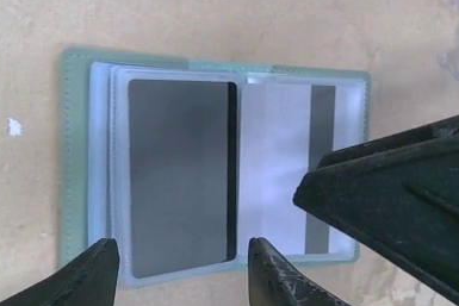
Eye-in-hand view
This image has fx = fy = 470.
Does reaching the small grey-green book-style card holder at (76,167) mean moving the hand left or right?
Left
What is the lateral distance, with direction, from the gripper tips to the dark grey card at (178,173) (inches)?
0.2 in left
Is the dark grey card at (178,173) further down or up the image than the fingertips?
Up
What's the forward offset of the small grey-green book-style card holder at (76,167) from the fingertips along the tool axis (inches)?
2.1 in
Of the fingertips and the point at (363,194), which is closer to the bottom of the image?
The fingertips
